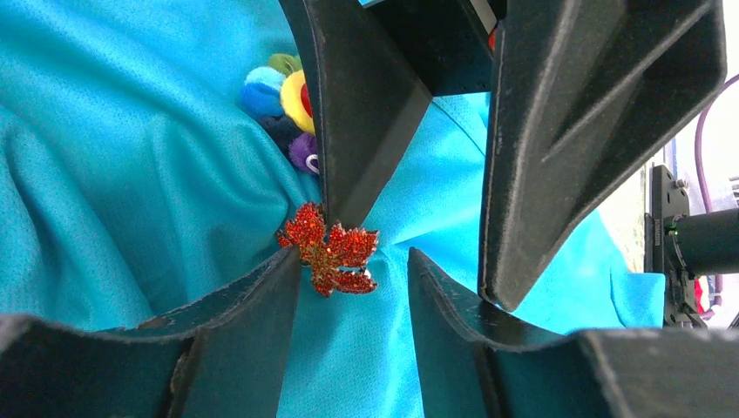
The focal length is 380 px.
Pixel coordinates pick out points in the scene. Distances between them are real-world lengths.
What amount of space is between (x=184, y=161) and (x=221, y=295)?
0.073 metres

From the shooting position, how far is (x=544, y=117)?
0.078 meters

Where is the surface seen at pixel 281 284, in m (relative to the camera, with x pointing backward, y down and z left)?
(-0.116, 0.023, 0.027)

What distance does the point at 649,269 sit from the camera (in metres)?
0.372

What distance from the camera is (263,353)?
97mm

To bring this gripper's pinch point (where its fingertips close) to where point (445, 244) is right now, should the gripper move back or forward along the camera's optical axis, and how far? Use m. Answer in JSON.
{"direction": "forward", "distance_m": 0.065}

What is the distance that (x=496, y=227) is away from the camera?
8.3cm

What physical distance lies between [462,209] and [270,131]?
115 millimetres

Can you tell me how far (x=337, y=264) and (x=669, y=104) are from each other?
0.112 meters

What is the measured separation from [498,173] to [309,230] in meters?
0.083

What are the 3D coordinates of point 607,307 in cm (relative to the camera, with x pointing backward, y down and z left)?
(-26.5, 6.9, -17.0)

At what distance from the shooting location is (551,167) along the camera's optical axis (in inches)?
3.30

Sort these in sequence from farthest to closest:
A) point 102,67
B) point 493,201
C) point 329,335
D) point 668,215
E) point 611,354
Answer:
1. point 668,215
2. point 329,335
3. point 102,67
4. point 493,201
5. point 611,354

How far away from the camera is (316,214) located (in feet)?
0.477

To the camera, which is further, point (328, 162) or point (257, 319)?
point (328, 162)

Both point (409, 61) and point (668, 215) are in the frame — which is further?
point (668, 215)

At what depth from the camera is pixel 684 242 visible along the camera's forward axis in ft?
1.244

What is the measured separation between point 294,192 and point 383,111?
1.92 inches

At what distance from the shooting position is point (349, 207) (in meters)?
0.147

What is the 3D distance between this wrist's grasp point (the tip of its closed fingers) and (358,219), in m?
0.014

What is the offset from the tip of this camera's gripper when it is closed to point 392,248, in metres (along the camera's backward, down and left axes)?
(-0.044, 0.002, -0.018)

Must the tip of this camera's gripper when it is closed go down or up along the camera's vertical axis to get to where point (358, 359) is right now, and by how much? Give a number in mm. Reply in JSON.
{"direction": "down", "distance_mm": 50}

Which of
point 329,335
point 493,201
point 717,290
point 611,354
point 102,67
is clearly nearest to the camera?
point 611,354

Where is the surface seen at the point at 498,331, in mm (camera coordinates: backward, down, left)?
(-70, 22, -24)

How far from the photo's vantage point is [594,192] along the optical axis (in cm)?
9.5

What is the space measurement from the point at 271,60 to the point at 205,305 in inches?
5.02

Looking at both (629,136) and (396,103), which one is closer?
(629,136)
